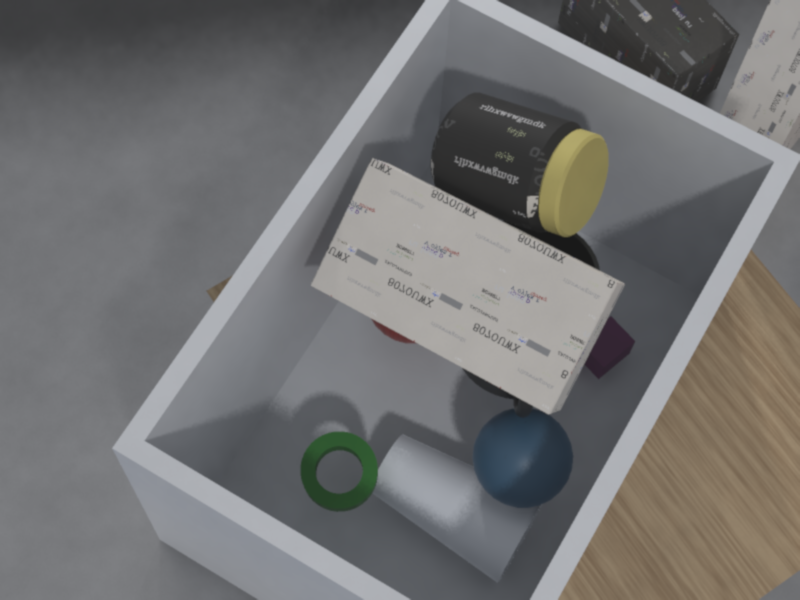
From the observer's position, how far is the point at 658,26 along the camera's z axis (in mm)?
1132

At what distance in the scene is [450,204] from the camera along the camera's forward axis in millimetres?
908

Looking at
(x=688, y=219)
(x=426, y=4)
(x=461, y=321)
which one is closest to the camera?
(x=461, y=321)

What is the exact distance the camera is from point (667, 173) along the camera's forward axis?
1.011 metres

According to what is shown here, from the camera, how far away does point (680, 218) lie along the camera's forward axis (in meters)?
1.051

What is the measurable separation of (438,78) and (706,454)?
0.336 meters

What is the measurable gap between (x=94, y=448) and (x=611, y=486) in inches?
16.21

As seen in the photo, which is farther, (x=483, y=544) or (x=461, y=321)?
(x=483, y=544)

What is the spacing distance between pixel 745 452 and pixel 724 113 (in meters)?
0.255

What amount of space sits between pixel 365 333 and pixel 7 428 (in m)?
0.270

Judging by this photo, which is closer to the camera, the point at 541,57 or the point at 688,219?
the point at 541,57

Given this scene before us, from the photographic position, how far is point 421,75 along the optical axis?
39.57 inches

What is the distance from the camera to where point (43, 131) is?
3.858 ft

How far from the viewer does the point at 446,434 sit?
1.084 meters

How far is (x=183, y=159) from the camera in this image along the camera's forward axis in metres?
1.169

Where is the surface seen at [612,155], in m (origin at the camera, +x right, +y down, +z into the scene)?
(0.147, -0.100, 1.030)

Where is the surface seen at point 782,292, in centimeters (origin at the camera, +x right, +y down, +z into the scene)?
(29.3, -0.6, 113.8)

